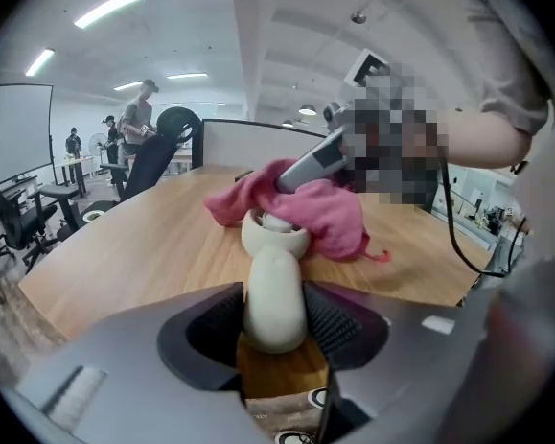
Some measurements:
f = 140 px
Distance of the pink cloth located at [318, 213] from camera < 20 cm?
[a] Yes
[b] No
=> a
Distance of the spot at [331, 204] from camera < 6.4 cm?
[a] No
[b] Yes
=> a
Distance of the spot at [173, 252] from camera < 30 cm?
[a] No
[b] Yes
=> b
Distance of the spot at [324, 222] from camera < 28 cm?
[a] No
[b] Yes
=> b
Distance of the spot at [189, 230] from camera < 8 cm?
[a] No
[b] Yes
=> a
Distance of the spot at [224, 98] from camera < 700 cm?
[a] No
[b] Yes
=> b
